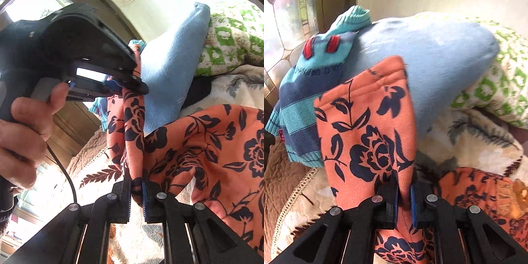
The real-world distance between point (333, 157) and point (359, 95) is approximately five centimetres.
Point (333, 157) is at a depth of ten centimetres.
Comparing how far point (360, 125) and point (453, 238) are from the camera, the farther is point (360, 125).
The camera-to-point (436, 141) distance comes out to thirty-one centimetres.
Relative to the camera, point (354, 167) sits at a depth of ten centimetres.
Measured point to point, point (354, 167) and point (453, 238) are eight centimetres apart.
